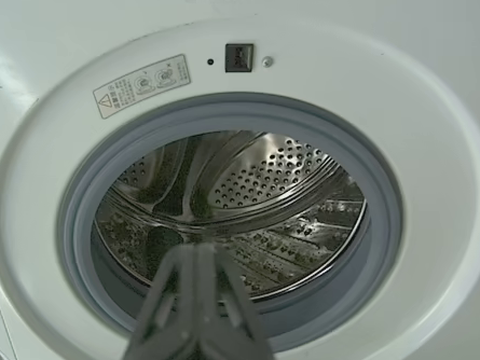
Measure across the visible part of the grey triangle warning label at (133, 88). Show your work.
True size ~ 8.0 cm
Endpoints: (96, 104), (187, 66)
Size in the image = sqrt((187 - 96)**2 + (104 - 66)**2) = 99 px
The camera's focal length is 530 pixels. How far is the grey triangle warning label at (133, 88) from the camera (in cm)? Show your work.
Depth = focal length * true size / size in the image = 530 * 8.0 / 99 = 42.8 cm
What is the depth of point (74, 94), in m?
0.429
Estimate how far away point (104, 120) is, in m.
0.448
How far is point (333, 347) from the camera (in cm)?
63.4
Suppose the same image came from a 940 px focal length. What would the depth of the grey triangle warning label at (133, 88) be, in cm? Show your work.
Depth = focal length * true size / size in the image = 940 * 8.0 / 99 = 76.0 cm
